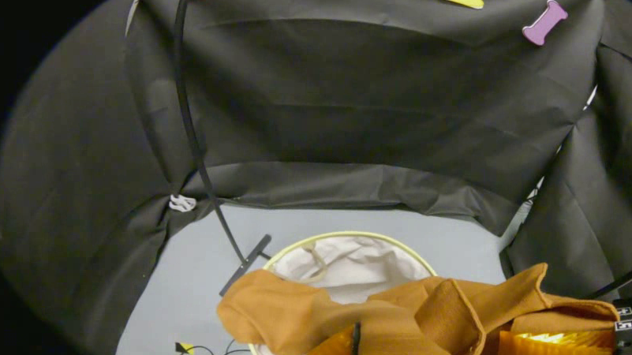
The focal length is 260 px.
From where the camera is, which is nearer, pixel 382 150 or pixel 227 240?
pixel 382 150

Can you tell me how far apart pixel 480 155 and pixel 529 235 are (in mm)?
423

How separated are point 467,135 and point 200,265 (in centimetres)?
126.5

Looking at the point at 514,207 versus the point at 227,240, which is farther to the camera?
the point at 227,240

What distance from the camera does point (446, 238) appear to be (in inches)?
39.69

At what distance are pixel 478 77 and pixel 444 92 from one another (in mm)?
126

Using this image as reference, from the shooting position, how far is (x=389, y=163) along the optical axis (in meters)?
0.93

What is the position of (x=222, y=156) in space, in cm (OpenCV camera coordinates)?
(-39.5, -11.0, 101.4)

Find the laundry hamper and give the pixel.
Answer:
(412, 259)

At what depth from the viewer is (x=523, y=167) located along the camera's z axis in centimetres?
74.8

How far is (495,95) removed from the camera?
624 millimetres

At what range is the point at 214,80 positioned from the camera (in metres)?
0.74

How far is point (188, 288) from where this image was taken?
3.111 ft

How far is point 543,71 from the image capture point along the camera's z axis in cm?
49.3

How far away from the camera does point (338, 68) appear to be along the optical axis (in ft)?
2.25

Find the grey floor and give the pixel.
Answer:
(196, 284)

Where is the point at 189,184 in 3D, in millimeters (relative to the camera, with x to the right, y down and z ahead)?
(-606, 13, 1109)

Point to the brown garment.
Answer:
(370, 319)

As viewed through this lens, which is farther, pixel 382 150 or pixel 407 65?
pixel 382 150

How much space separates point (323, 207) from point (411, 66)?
78.1cm

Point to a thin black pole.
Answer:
(200,158)
